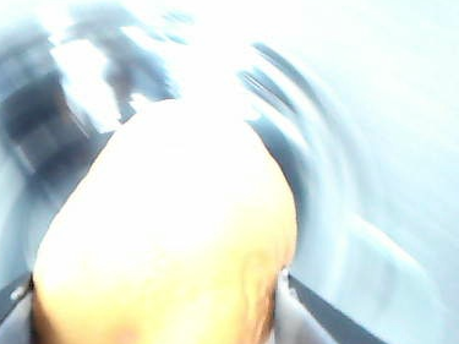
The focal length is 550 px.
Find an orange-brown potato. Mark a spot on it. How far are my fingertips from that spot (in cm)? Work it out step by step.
Where the fingertips would meet: at (155, 287), depth ≈ 13.4 cm
Orange-brown potato: at (163, 255), depth ≈ 10.4 cm
Ahead = object depth − fingertip depth = 10.4 − 13.4 = -3.0 cm
Right of the fingertips ≈ 0.2 cm
Down from the fingertips ≈ -1.2 cm
Distance = √(ahead² + right² + down²) = √((-3.0)² + 0.2² + (-1.2)²) = 3.2 cm
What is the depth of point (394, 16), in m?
0.48
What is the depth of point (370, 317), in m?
0.39
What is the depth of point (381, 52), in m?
0.47
